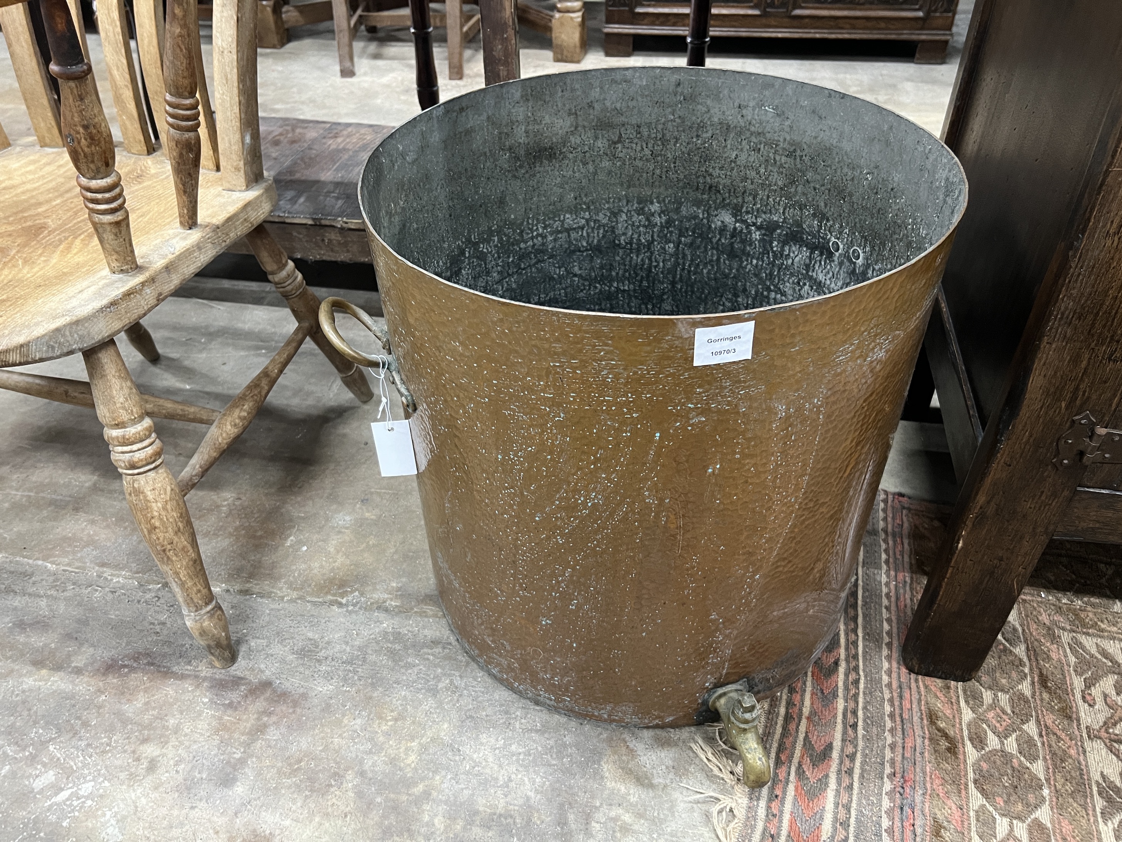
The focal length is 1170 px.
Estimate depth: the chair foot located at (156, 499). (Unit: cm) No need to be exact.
~127 cm
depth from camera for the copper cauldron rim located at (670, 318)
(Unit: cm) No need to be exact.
~95 cm
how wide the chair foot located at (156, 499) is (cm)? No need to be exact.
~6 cm
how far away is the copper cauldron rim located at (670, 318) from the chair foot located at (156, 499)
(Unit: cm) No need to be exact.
~65 cm
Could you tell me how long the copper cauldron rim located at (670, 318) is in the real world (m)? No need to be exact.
~0.51 m
